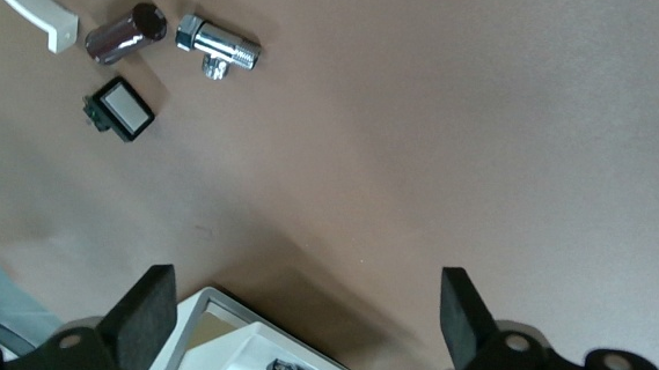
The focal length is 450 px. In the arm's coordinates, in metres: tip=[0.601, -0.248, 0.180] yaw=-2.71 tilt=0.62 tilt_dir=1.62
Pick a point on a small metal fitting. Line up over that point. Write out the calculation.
Small metal fitting: pixel (225, 47)
Where the gripper would land: (388, 51)
Error right in the image ≈ -0.114 m
Error up in the image ≈ -0.002 m
Image right, in the arm's axes = (cos(yaw), sin(yaw)) = (cos(-2.71), sin(-2.71)) = (-0.908, -0.418)
Image up, in the arm's axes = (-sin(yaw), cos(yaw)) = (0.418, -0.908)
Move = error right * image right + error up * image up = -0.114 * (-0.908, -0.418) + (-0.002) * (0.418, -0.908) = (0.103, 0.049) m
Target = tip + move = (0.601, -0.248) + (0.103, 0.049) = (0.704, -0.199) m
Distance to move = sqrt(0.103^2 + 0.049^2) = 0.114 m
Lined up before the move (within 0.02 m)? 0.114 >= 0.02, so no
